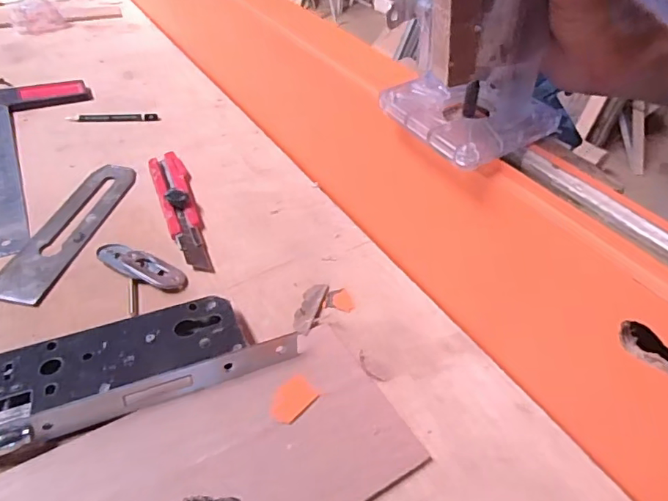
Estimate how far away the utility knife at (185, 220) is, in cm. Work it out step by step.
Edge pixels: (167, 152), (205, 272)
Real span across the view: about 11.7 cm
Apparent span = sqrt((205 - 167)^2 + (272 - 152)^2) = 126 px
Focal length: about 500 px
Depth = focal length * real span / apparent span = 500 * 11.7 / 126 = 46.4 cm
